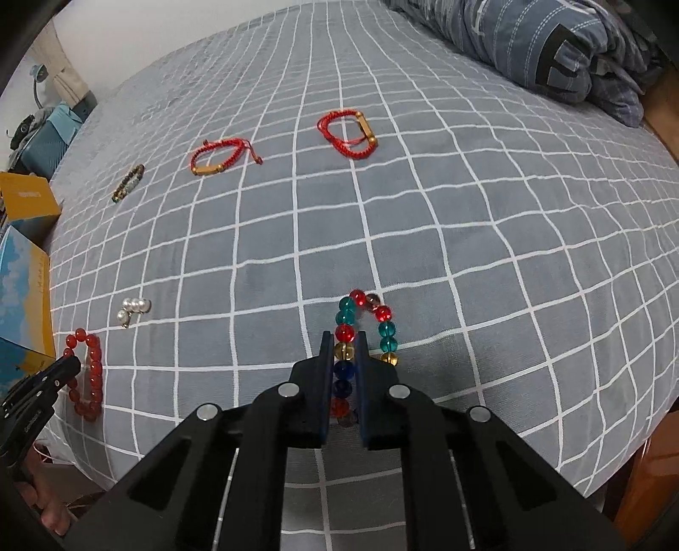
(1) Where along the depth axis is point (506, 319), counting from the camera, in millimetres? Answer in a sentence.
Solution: In camera coordinates, point (506, 319) has a depth of 138 millimetres.
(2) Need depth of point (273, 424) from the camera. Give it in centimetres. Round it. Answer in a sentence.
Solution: From the viewpoint of this photo, point (273, 424) is 6 centimetres away.
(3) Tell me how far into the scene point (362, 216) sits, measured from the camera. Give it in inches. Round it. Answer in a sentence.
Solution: The camera sees point (362, 216) at a depth of 7 inches.
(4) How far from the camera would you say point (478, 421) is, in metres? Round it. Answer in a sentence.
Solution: The distance from the camera to point (478, 421) is 0.06 metres.
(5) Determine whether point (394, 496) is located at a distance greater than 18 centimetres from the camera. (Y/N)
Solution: N.
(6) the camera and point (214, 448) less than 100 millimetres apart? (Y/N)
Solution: Y.
